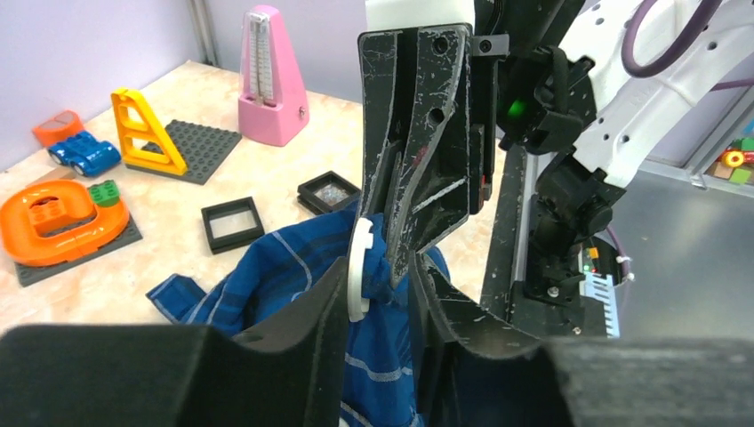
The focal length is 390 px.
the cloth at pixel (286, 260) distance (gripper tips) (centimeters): 10
